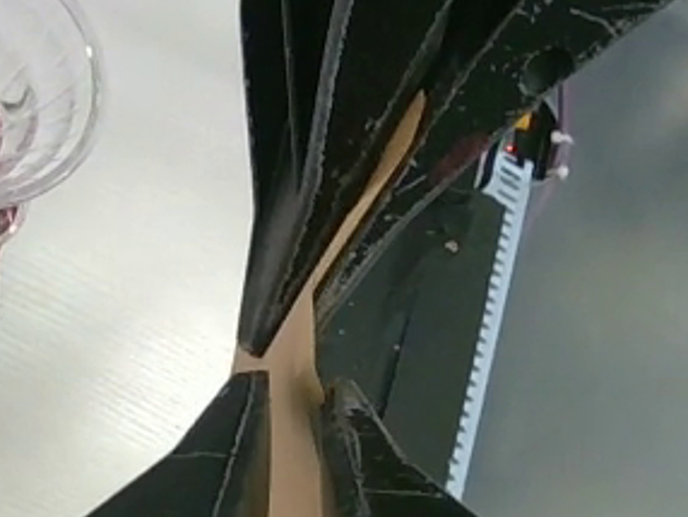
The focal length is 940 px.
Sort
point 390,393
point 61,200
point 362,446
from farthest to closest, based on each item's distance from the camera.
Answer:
point 390,393
point 61,200
point 362,446

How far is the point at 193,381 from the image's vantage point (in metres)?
0.532

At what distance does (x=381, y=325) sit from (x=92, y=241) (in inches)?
7.42

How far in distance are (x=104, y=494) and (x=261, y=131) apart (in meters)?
0.344

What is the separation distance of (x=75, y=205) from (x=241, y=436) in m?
0.448

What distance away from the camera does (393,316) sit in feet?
1.995

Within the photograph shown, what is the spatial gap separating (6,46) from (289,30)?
202 millimetres

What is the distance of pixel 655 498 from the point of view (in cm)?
66.1

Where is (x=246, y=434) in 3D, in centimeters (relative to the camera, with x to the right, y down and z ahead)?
(-1.2, 2.2, 11.5)

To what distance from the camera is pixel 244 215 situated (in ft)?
1.926

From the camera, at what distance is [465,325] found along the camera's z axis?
2.078 ft

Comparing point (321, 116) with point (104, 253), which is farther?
point (104, 253)

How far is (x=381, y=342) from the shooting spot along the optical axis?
0.586m

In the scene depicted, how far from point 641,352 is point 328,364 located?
10.30 inches

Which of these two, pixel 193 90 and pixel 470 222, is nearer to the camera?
pixel 193 90

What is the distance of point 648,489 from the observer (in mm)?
660

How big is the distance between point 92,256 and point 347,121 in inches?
15.78

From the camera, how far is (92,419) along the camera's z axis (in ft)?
1.627

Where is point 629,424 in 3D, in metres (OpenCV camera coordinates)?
(0.200, 0.117, 0.673)

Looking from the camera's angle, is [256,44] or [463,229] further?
[463,229]

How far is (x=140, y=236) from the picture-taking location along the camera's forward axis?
548mm

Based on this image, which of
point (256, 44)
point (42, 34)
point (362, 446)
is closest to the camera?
point (362, 446)

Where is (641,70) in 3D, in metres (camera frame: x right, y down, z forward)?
(0.253, -0.160, 0.825)
